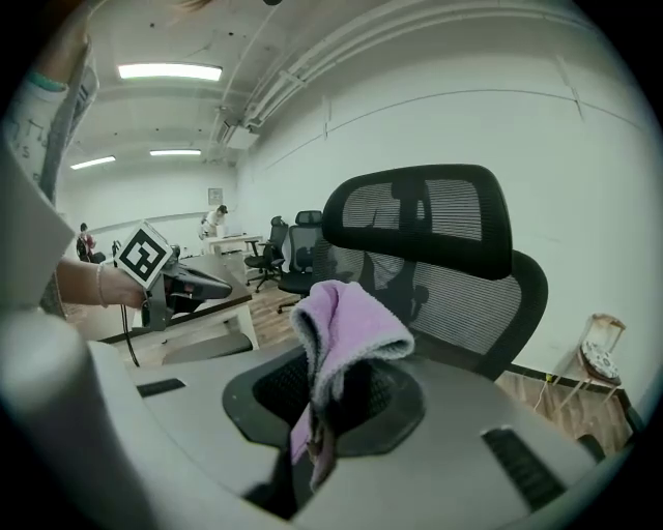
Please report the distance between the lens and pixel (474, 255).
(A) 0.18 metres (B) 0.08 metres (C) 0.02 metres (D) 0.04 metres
A

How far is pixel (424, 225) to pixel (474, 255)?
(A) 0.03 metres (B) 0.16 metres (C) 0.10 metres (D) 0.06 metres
C

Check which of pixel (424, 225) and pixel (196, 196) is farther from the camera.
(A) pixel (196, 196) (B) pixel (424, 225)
A

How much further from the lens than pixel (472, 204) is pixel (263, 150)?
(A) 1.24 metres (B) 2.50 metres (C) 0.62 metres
B

